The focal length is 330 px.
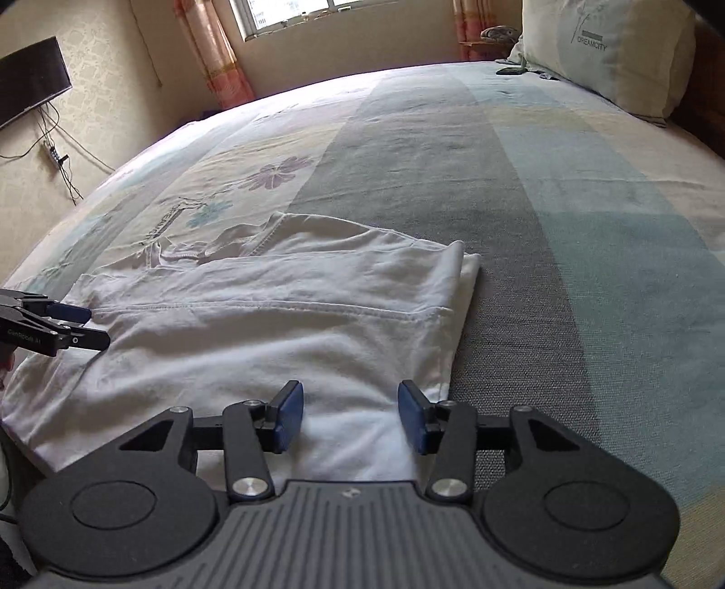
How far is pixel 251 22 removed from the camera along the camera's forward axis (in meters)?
1.930

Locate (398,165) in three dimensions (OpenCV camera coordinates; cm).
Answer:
(5.6, -15.3, 36.0)

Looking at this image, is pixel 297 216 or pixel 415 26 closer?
pixel 297 216

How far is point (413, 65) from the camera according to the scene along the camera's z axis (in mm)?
1907

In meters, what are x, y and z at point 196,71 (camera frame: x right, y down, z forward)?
(-1.249, -1.872, 2.077)

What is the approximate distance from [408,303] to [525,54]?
111.7 cm

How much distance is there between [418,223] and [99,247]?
53.0 centimetres

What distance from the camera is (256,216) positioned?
1.174 ft

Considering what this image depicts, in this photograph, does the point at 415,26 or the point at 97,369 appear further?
the point at 415,26

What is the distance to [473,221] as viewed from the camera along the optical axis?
9.95 inches

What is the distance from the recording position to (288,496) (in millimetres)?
53

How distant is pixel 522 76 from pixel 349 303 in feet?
3.092

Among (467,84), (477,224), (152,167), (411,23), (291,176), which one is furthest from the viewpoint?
(411,23)

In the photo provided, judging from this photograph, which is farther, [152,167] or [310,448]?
[152,167]

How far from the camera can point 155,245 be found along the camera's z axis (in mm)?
377

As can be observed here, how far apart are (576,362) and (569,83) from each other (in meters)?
0.885

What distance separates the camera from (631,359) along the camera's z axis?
13.5cm

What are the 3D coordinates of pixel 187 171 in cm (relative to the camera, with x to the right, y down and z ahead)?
(-33.4, -26.5, 60.4)

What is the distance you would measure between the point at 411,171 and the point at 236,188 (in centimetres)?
25.2

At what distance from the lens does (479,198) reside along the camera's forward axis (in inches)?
10.86

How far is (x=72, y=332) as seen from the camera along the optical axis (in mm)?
214

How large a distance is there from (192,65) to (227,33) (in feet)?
1.275

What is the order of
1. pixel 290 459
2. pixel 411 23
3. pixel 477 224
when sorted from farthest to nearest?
pixel 411 23
pixel 477 224
pixel 290 459
